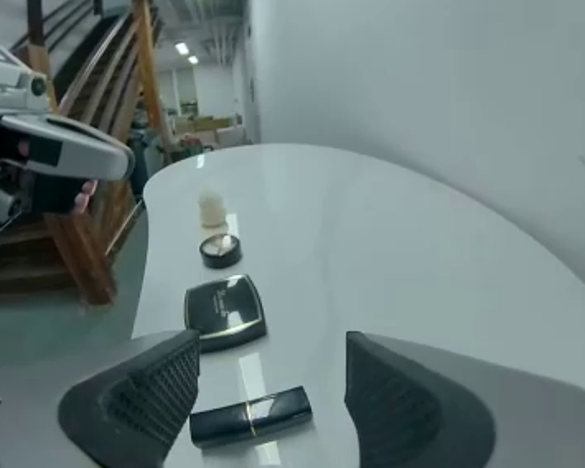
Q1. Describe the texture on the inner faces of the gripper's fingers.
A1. A crosshatched grid texture

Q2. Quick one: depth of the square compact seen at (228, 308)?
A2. 20.7 cm.

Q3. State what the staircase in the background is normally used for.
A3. It is used for walking up or down between floors.

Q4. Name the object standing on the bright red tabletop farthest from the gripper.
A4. The tabletop is white, not red; the farthest object on it is a small cream-coloured item.

